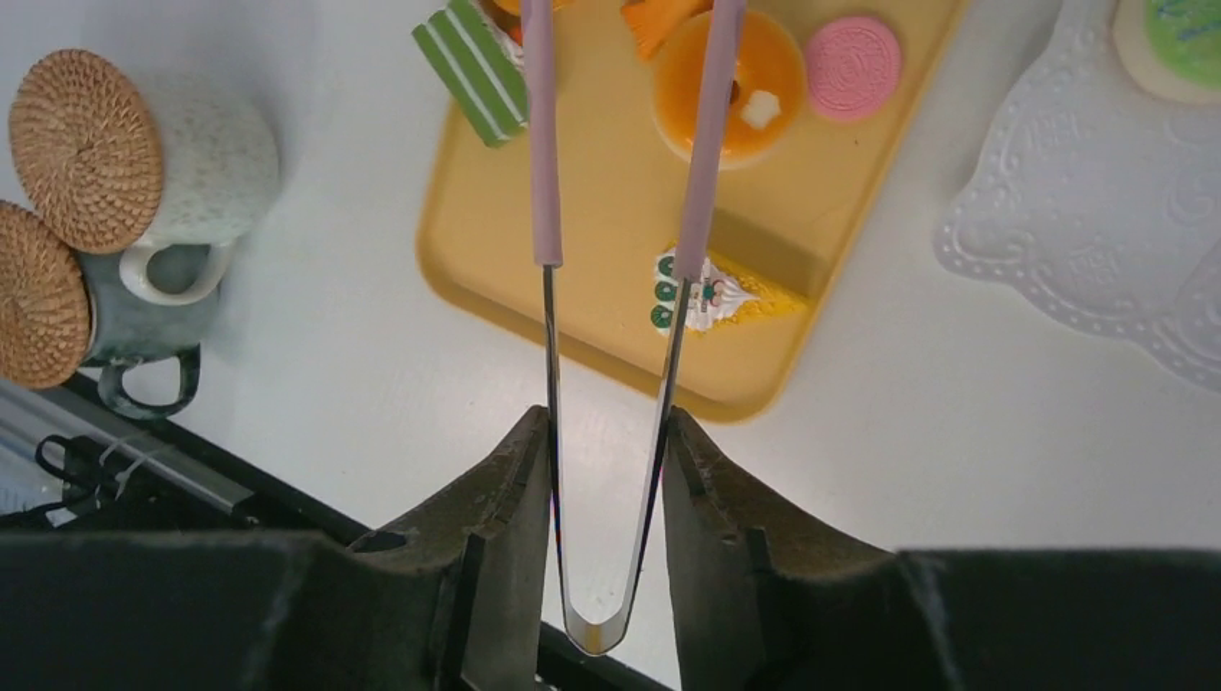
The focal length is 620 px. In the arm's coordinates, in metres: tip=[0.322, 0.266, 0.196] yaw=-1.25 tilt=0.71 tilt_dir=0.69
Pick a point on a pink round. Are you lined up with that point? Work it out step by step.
Pink round: pixel (854, 56)
Where the gripper would land if lowered vertically: (705, 310)
Error right in the picture ~ 0.059 m
Error up in the picture ~ 0.113 m
Picture right, in the arm's axes = (cos(yaw), sin(yaw)) = (cos(-1.25), sin(-1.25)) = (0.315, -0.949)
Picture up, in the arm's axes = (-sin(yaw), cos(yaw)) = (0.949, 0.315)
Move = error right * picture right + error up * picture up = 0.059 * (0.315, -0.949) + 0.113 * (0.949, 0.315) = (0.126, -0.020) m
Goal = tip + move = (0.322, 0.266) + (0.126, -0.020) = (0.448, 0.246) m
Distance to move = sqrt(0.126**2 + (-0.020)**2) = 0.128 m
Lined up (within 0.02 m)? 0.128 >= 0.02, so no
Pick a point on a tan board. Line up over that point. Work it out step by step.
Tan board: pixel (795, 200)
Where the gripper would land if lowered vertically: (705, 310)
Error right in the picture ~ 0.036 m
Error up in the picture ~ 0.049 m
Picture right, in the arm's axes = (cos(yaw), sin(yaw)) = (cos(-1.25), sin(-1.25)) = (0.315, -0.949)
Picture up, in the arm's axes = (-sin(yaw), cos(yaw)) = (0.949, 0.315)
Move = error right * picture right + error up * picture up = 0.036 * (0.315, -0.949) + 0.049 * (0.949, 0.315) = (0.058, -0.019) m
Goal = tip + move = (0.322, 0.266) + (0.058, -0.019) = (0.380, 0.247) m
Distance to move = sqrt(0.058**2 + (-0.019)**2) = 0.061 m
Lined up before the move (within 0.02 m)? 0.061 >= 0.02, so no
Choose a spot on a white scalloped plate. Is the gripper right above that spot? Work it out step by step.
White scalloped plate: pixel (1083, 222)
Where the gripper would land if lowered vertically: (705, 310)
Error right in the picture ~ 0.160 m
Error up in the picture ~ 0.041 m
Picture right, in the arm's axes = (cos(yaw), sin(yaw)) = (cos(-1.25), sin(-1.25)) = (0.315, -0.949)
Picture up, in the arm's axes = (-sin(yaw), cos(yaw)) = (0.949, 0.315)
Move = error right * picture right + error up * picture up = 0.160 * (0.315, -0.949) + 0.041 * (0.949, 0.315) = (0.089, -0.139) m
Goal = tip + move = (0.322, 0.266) + (0.089, -0.139) = (0.411, 0.127) m
Distance to move = sqrt(0.089**2 + (-0.139)**2) = 0.165 m
Lined up (within 0.02 m)? 0.165 >= 0.02, so no
